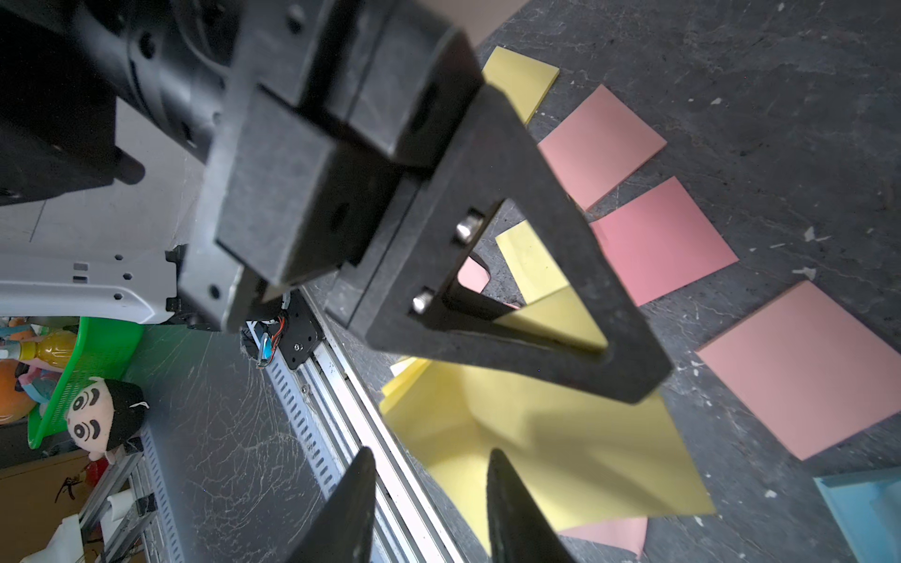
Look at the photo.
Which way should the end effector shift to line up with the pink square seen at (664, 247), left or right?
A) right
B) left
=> A) right
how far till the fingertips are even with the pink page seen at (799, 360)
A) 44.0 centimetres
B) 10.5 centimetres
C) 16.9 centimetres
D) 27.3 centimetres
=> B) 10.5 centimetres
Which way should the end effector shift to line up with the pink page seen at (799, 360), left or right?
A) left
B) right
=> B) right
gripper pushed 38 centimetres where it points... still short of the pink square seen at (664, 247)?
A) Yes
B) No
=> B) No
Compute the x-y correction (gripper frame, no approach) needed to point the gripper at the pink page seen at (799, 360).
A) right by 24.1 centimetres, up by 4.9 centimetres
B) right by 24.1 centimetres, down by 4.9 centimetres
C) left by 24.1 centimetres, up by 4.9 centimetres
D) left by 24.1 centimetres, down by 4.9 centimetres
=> B) right by 24.1 centimetres, down by 4.9 centimetres
